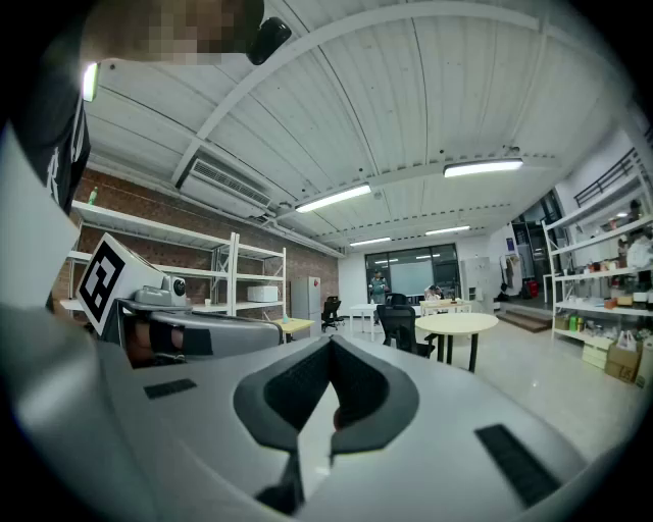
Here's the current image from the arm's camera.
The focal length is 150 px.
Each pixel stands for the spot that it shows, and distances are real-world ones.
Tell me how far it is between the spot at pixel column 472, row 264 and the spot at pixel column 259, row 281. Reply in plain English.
approx 6.28m

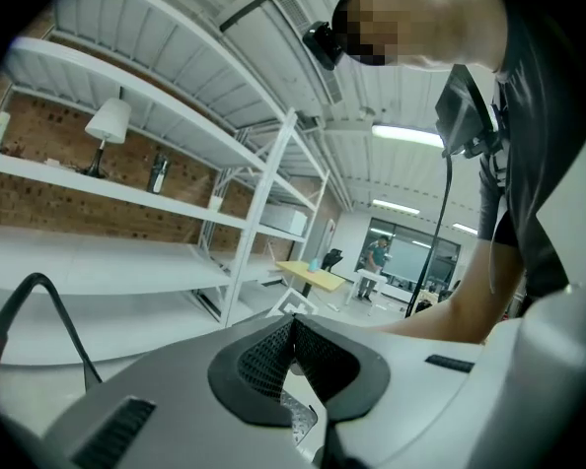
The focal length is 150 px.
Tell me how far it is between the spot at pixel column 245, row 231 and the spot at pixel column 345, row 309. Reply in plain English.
approx 2.58m

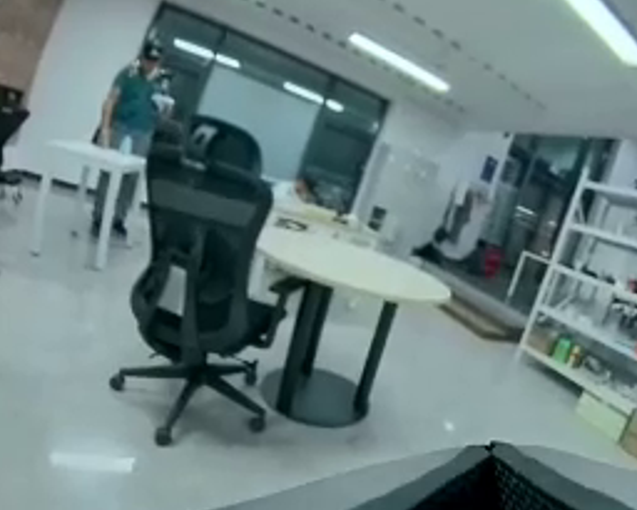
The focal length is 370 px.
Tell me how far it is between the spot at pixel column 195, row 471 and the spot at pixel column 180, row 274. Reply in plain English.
approx 0.70m

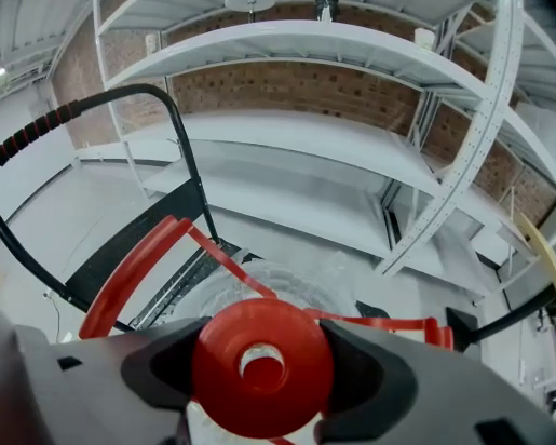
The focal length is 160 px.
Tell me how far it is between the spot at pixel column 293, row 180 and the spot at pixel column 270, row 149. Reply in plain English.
approx 0.36m

